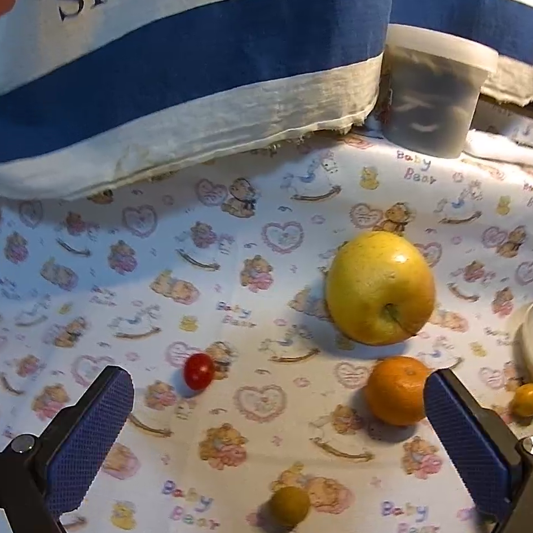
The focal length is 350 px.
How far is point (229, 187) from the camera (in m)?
0.279
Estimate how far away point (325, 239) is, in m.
0.304
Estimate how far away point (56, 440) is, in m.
0.064
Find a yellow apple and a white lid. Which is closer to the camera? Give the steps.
Yellow apple: pixel (379, 283), depth ≈ 23.9 cm
White lid: pixel (407, 36), depth ≈ 21.1 cm
Comparison: 21.1 < 23.9
Answer: white lid
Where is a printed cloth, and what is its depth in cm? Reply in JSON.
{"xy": [213, 258], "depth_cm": 31.5}
